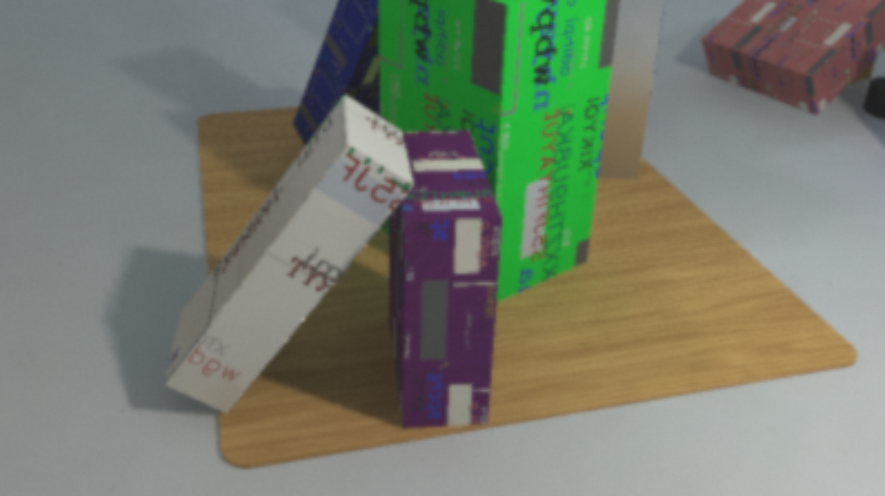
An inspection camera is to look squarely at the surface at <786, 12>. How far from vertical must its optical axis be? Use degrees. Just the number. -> 30
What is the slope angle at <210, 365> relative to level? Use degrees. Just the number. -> 90
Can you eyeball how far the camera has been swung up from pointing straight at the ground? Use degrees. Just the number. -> 58
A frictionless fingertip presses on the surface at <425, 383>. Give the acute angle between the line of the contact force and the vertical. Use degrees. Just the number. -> 90
